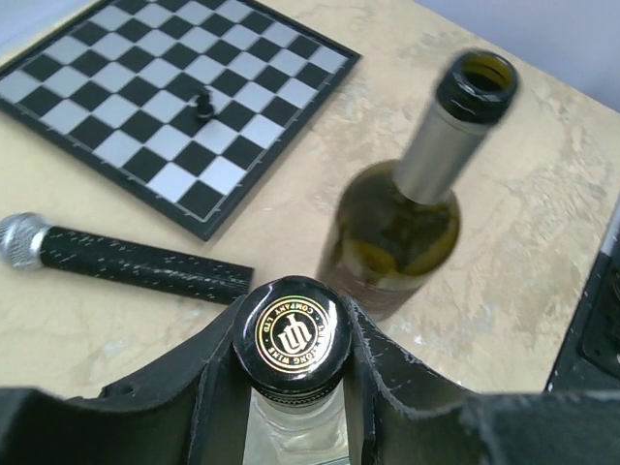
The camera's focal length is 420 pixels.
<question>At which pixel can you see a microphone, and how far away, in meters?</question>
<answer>column 121, row 260, 0.364 m</answer>
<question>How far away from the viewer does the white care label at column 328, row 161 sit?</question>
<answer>Not in the image.</answer>
